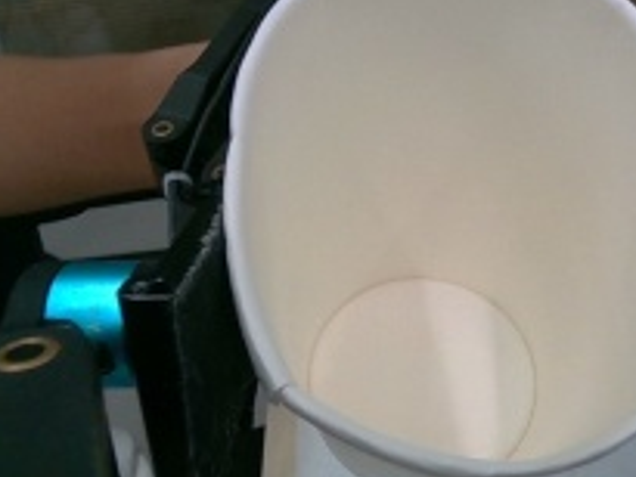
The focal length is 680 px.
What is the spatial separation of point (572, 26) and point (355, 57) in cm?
3.3

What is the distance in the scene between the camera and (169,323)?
0.07 m

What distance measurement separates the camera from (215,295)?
8.3 centimetres

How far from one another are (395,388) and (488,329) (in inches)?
0.87

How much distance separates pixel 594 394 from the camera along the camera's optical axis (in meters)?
0.09

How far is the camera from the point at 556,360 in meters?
0.11

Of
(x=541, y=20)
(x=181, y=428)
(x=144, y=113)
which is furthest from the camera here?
(x=144, y=113)

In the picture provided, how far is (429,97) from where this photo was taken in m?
0.11

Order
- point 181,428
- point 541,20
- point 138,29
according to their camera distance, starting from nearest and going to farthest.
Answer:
point 181,428 < point 541,20 < point 138,29

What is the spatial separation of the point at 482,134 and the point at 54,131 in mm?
287

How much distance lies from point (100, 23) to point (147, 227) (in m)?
1.08

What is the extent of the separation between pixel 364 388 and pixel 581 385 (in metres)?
0.04

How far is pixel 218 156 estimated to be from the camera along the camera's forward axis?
166 millimetres

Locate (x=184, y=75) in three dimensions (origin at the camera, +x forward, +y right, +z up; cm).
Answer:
(17.7, -3.3, 4.1)

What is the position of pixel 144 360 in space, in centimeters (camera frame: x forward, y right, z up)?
(7.6, -1.9, -1.3)

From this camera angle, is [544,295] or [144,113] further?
[144,113]

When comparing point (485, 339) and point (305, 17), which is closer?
point (305, 17)

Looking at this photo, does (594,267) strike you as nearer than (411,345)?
Yes

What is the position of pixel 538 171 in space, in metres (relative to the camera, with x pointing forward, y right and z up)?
(0.115, 0.039, 0.012)

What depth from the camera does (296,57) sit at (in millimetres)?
96

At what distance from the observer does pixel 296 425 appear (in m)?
0.28

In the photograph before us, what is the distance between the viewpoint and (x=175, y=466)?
0.08 m

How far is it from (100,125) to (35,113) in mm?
33
